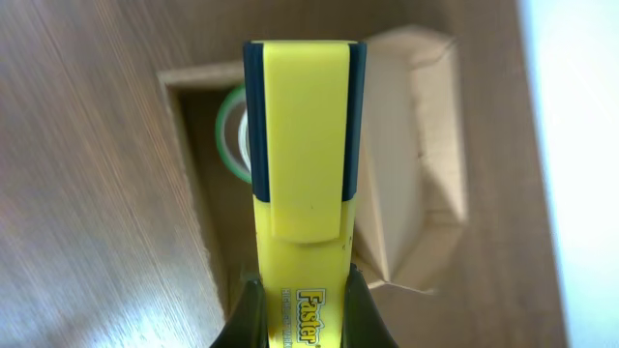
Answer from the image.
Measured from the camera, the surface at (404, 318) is 39.5 cm away.
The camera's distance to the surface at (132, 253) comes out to 30.6 cm.
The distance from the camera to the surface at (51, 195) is 28.2 cm.
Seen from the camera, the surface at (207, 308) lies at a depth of 33.2 cm.
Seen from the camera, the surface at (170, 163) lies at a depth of 30.2 cm.
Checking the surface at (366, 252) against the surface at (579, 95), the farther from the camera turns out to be the surface at (579, 95).
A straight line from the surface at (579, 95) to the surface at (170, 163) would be 44.3 cm long.
